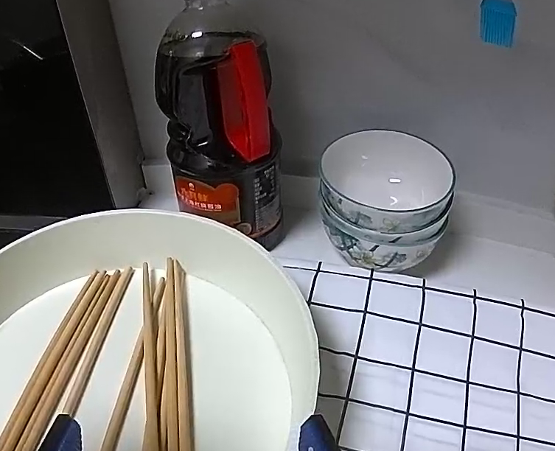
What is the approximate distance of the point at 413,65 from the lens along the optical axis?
384mm

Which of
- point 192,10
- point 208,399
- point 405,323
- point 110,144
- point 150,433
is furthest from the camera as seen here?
point 110,144

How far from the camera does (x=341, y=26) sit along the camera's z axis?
1.234ft

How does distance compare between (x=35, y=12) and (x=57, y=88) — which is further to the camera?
(x=57, y=88)

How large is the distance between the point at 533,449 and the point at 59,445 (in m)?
0.328

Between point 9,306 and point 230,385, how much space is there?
204 mm

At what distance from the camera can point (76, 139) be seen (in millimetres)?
399

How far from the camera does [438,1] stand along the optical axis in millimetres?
341

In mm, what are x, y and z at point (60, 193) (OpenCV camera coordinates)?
(-228, -42, 447)

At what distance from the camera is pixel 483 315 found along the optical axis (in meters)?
0.349

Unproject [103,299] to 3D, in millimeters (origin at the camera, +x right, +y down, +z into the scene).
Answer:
(-140, 58, 345)

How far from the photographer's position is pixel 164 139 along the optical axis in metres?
0.488

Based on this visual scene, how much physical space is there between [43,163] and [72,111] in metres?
0.080

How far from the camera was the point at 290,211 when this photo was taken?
0.478 metres

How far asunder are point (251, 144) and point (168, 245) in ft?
0.342

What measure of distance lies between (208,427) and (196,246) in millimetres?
142

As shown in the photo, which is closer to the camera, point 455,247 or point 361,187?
point 361,187

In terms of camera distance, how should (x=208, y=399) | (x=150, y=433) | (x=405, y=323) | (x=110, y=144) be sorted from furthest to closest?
1. (x=110, y=144)
2. (x=405, y=323)
3. (x=208, y=399)
4. (x=150, y=433)

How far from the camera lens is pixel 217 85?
334 millimetres

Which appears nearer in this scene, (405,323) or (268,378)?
(268,378)

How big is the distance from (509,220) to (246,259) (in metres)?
0.298

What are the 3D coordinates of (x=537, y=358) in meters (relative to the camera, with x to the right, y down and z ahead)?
(0.224, 0.096, 0.326)

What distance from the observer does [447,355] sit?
333mm
